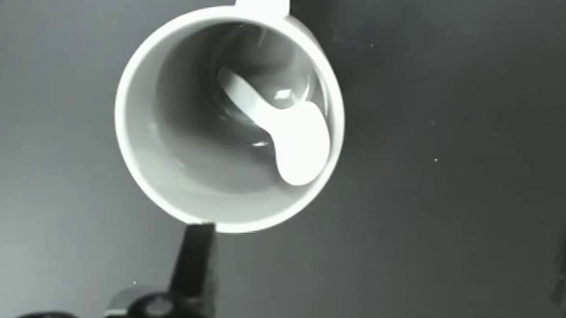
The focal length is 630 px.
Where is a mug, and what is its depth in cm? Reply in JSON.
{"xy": [205, 175], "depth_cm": 27.8}
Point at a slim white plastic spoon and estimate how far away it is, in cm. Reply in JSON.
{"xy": [297, 128], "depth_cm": 24.3}
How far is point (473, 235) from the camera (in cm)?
37.3
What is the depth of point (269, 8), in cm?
24.5
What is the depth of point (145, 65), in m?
0.231
